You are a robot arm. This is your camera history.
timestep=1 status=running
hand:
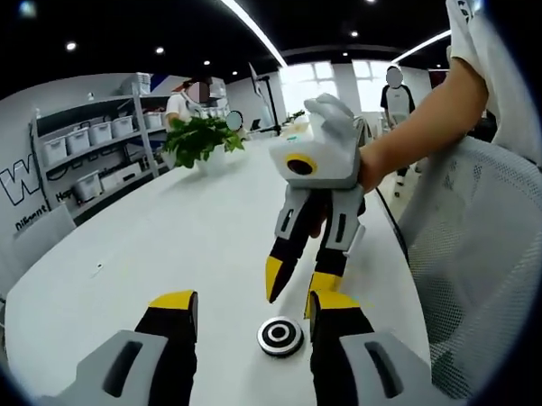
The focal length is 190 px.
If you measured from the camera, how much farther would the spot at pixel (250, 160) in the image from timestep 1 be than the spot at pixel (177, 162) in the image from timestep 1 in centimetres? 19.4 centimetres
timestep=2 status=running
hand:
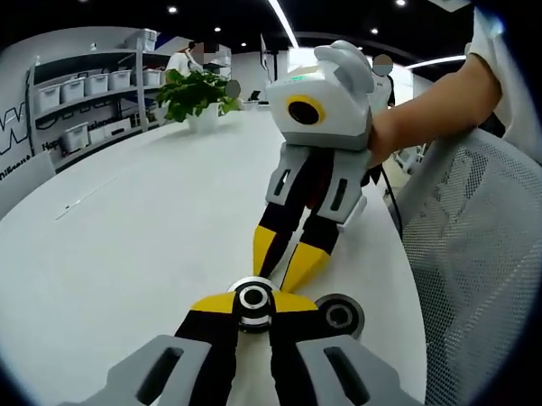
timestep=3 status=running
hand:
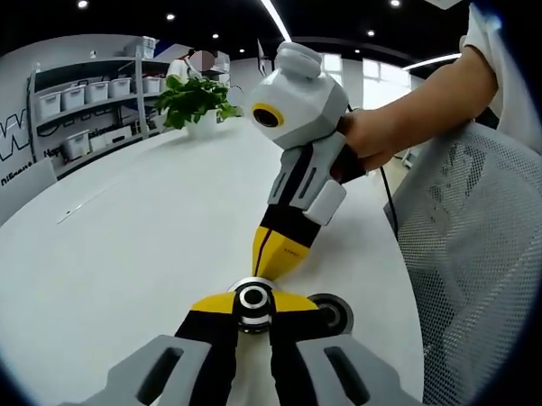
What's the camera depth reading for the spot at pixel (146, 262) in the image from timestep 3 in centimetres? 16.2 centimetres
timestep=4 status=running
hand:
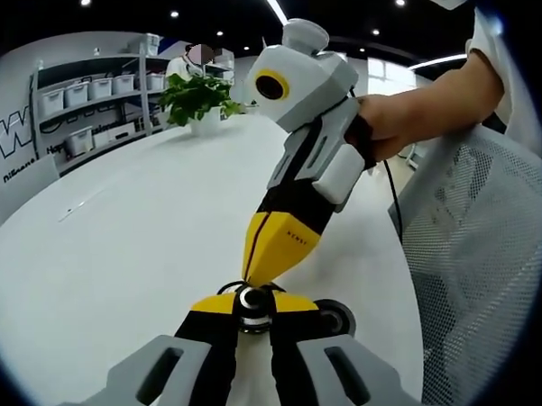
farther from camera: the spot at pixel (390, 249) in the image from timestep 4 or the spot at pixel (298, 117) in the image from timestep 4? The spot at pixel (390, 249) in the image from timestep 4
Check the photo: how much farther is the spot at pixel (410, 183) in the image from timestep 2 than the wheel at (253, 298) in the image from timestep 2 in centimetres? 11.5 centimetres
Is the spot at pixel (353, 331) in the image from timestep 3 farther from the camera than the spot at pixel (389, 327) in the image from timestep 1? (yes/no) No
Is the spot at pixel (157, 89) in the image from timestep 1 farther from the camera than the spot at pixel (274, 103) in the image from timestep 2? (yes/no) Yes
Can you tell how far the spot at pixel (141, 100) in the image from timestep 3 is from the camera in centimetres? 172.2 centimetres
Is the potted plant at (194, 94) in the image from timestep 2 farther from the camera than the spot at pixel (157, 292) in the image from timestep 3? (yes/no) Yes
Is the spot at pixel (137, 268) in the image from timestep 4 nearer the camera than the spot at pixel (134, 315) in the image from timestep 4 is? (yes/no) No
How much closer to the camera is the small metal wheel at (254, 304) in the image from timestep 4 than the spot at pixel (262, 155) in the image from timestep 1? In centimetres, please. 92.7 centimetres
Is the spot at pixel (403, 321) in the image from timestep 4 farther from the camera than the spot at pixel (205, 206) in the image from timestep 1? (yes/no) No
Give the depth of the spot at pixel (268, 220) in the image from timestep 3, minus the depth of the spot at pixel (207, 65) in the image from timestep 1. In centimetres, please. -362.3 centimetres
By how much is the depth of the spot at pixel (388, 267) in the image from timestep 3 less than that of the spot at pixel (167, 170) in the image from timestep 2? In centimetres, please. 20.8 centimetres
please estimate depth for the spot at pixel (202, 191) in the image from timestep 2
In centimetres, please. 28.7 centimetres
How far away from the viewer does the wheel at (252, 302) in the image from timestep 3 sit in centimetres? 12.2 centimetres
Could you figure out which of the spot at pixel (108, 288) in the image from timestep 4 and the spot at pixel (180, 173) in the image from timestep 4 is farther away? The spot at pixel (180, 173) in the image from timestep 4
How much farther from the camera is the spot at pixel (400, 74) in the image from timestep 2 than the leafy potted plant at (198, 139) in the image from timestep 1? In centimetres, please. 307.3 centimetres
